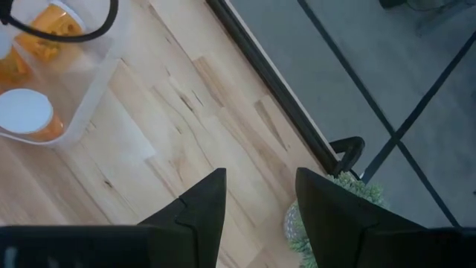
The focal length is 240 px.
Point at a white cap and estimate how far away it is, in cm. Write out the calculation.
Location: (25, 105)
Edges: (26, 88), (26, 133)
Apparent span = 133 - 88 = 45 px
True span: about 4.6 cm
Distance = focal length * true span / apparent span = 240 * 4.6 / 45 = 24.5 cm
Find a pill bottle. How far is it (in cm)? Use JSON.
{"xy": [56, 21], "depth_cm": 29.0}
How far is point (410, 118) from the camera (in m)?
1.996
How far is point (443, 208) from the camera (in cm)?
191.7
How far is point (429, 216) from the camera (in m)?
1.833
